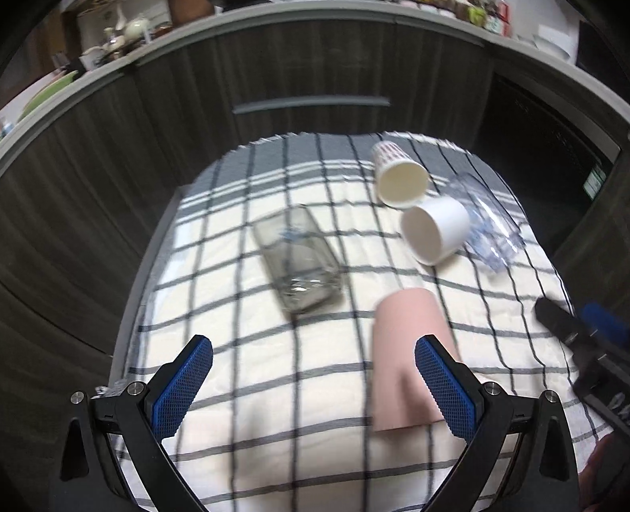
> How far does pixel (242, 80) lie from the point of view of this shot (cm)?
69.1 centimetres
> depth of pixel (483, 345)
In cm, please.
20.0 centimetres
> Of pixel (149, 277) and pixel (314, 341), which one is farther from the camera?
pixel (149, 277)
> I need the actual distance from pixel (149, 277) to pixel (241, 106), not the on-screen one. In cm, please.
78.2 centimetres
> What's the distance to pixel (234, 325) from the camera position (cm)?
23.3 centimetres
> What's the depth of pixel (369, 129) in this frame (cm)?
87.4 centimetres
